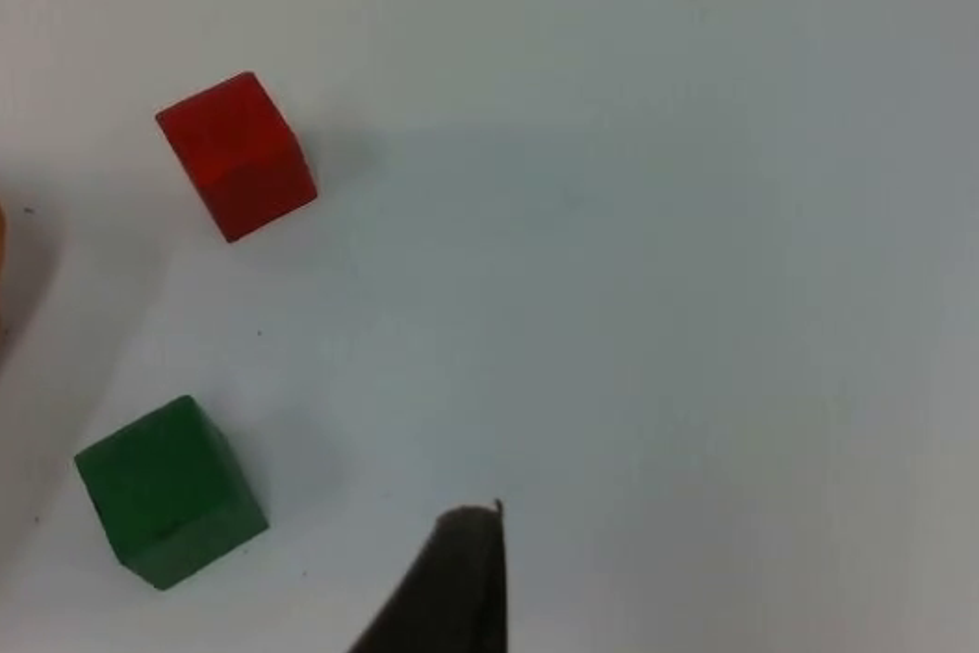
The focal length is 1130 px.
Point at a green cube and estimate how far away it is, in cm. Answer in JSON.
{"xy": [169, 490], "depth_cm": 43.0}
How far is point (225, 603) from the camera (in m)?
0.460
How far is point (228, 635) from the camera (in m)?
0.454
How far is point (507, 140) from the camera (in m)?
0.567
